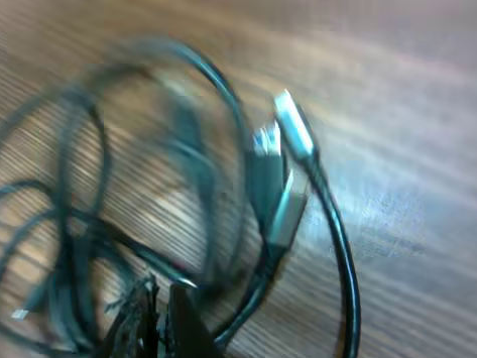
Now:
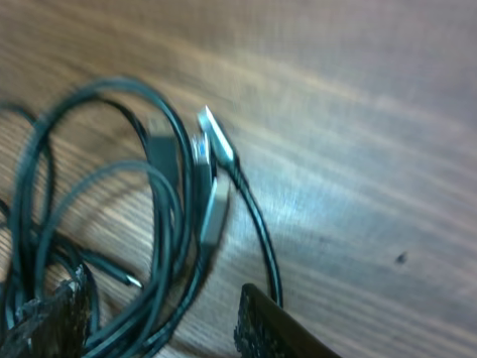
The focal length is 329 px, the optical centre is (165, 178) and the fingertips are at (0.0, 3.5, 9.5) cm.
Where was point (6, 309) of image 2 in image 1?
[50, 299]
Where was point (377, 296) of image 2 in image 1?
out of view
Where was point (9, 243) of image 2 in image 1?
[53, 231]
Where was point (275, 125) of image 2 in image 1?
[359, 114]
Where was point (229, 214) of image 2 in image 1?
[303, 215]
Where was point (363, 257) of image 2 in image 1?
[469, 273]
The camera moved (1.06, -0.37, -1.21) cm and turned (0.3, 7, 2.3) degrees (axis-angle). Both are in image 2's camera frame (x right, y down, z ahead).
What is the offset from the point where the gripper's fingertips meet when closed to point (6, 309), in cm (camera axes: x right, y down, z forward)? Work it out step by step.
Same point in image 1: (50, 299)
Lens distortion: small
With the camera's turn undone = (50, 299) rotated by (-0.3, -7, -2.3) degrees = (8, 313)
Parallax in y = 313 - 309 = 4 px, too small to triangulate
Estimated depth ≈ 17.0 cm
Right of the camera = (x - centre x) × depth / focal length = (6 - 165) × 17.0 / 329 = -8.2 cm
Down from the camera = (y - centre y) × depth / focal length = (309 - 178) × 17.0 / 329 = 6.8 cm
Offset = (right, down, depth) - fingertips = (-8.2, 6.8, 17.0) - (0.0, 3.5, 9.5) = (-8.2, 3.3, 7.5) cm
Would closing now pinch that exact spot? no
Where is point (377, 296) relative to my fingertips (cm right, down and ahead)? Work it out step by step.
Same point in image 1: out of view, so can't triangulate
Estimated depth ≈ 14.0 cm
Right of the camera = (x - centre x) × depth / focal length = (377 - 165) × 14.0 / 329 = 9.0 cm
Down from the camera = (y - centre y) × depth / focal length = (296 - 178) × 14.0 / 329 = 5.0 cm
Offset = (right, down, depth) - fingertips = (9.0, 5.0, 14.0) - (0.0, 3.5, 9.5) = (9.0, 1.5, 4.5) cm
Would closing now pinch that exact spot? no
